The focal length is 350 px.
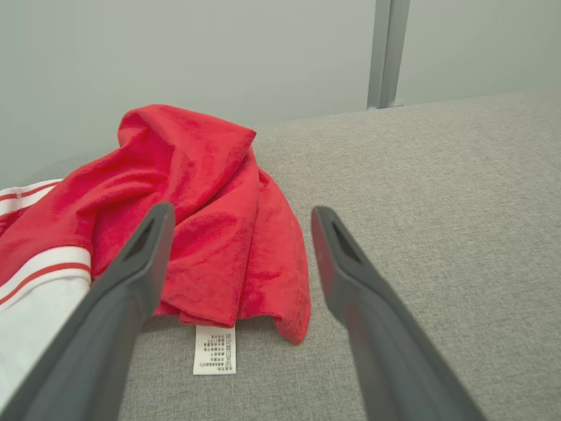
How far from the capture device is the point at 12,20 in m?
0.485

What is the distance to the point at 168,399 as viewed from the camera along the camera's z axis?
0.601ft

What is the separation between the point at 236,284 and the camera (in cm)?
19.3

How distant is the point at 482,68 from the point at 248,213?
827 mm

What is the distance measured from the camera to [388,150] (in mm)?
358

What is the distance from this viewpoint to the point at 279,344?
20.7 centimetres

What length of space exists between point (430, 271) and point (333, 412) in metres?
0.111

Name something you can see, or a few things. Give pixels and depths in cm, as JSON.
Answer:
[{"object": "small white label", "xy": [214, 349], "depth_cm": 20.1}]

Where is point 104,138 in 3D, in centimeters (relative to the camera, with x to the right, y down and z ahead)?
(-35.2, -14.4, 64.5)

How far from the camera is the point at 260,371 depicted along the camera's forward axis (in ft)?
0.642

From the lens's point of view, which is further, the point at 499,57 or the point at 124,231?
the point at 499,57

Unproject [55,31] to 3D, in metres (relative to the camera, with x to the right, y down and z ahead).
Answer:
(-0.375, -0.302, 0.515)

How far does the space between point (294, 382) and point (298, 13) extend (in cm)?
63.4

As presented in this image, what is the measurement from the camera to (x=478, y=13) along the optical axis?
0.730m

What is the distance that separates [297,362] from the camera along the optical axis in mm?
199

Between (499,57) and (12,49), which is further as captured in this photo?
(499,57)

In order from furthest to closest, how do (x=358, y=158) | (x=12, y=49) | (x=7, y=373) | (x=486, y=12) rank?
(x=486, y=12) > (x=12, y=49) > (x=358, y=158) > (x=7, y=373)

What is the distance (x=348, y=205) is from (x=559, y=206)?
6.00 inches
